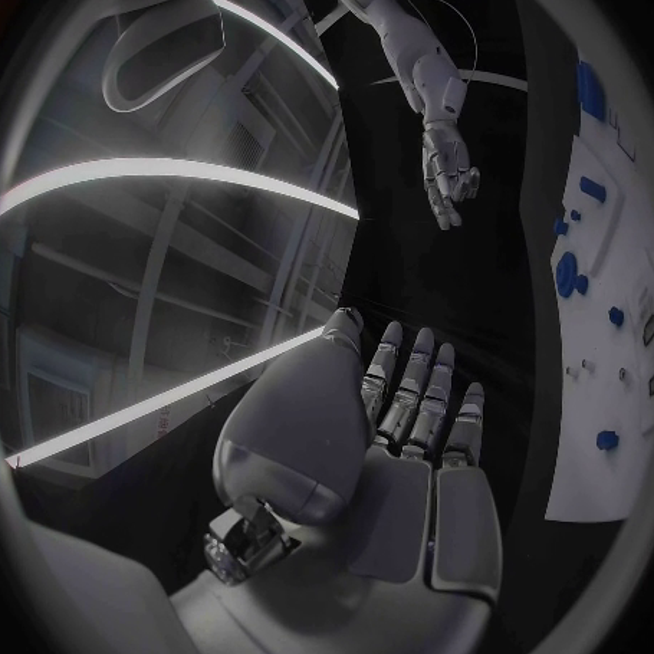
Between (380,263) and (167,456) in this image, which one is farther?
(380,263)

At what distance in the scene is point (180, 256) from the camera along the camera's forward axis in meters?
1.62

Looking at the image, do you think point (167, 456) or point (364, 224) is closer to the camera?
point (167, 456)

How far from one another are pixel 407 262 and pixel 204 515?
1.57 meters

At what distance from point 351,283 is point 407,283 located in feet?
1.62

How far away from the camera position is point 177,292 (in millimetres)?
1710

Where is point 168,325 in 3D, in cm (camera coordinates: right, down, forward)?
(-172.4, -1.1, 174.5)

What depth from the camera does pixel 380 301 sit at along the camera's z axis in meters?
1.44

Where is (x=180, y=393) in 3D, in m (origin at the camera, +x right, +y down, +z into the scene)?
(-1.043, 0.376, 1.145)

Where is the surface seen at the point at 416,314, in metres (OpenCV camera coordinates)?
(0.598, -0.070, 1.242)

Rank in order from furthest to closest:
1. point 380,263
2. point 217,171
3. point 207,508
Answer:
point 380,263 → point 217,171 → point 207,508

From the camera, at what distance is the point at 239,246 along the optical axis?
2.21 m

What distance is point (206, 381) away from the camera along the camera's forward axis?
134.5 cm

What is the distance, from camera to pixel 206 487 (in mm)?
511

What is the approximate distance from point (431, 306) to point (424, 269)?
0.23 m

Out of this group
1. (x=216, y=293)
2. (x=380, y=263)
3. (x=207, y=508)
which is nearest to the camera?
(x=207, y=508)

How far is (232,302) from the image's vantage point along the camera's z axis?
233.5 cm

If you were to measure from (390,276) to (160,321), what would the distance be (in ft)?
7.42

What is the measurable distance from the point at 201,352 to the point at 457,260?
2.73 meters

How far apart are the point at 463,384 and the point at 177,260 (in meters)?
2.44

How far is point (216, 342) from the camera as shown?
7.426 ft

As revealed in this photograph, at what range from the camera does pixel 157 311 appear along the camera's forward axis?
1587 mm
